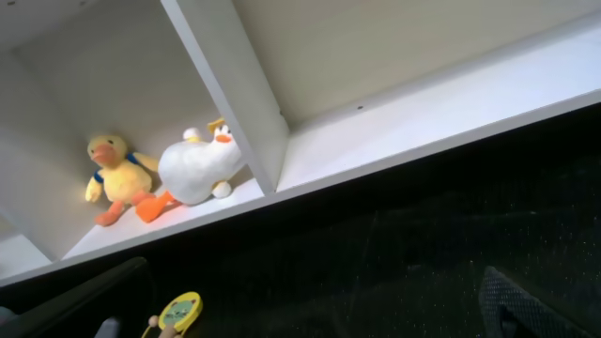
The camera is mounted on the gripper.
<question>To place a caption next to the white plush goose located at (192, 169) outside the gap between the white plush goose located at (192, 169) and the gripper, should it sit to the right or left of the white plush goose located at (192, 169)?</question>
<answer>left</answer>
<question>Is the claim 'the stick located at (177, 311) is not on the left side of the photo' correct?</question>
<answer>no</answer>
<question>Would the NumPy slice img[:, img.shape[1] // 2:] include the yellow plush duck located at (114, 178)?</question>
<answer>no</answer>
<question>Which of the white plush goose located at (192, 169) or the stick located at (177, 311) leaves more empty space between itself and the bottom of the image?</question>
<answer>the white plush goose</answer>
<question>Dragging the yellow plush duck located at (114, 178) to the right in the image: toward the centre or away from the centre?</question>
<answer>toward the centre</answer>
